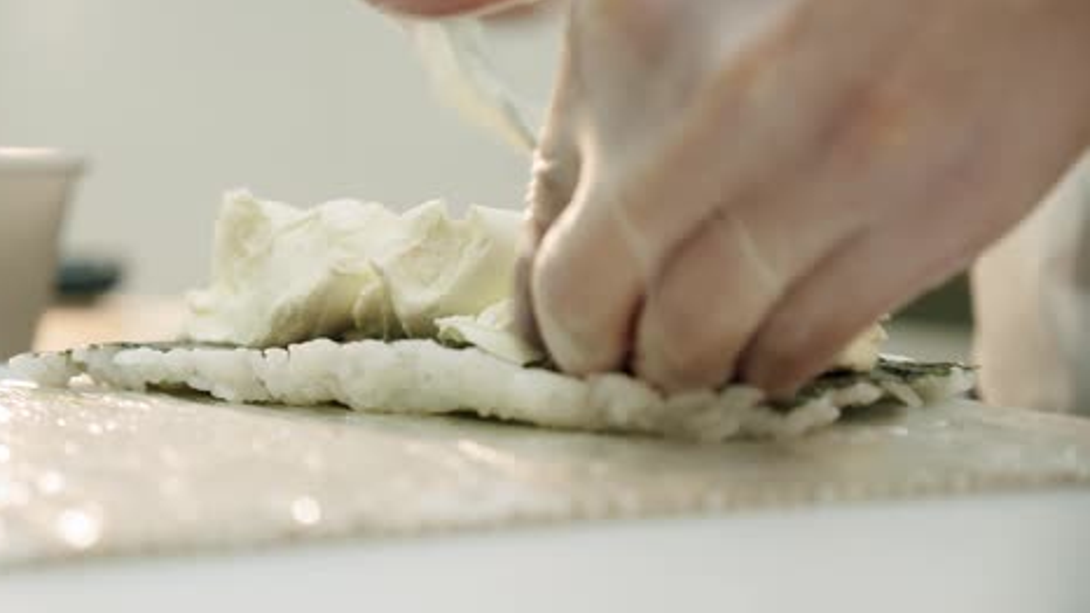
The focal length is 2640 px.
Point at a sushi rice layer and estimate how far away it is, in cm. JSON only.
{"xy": [483, 389], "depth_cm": 48.5}
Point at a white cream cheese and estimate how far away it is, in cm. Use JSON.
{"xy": [377, 281], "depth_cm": 54.0}
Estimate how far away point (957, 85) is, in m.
0.443
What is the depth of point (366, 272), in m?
0.542
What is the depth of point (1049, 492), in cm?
43.5
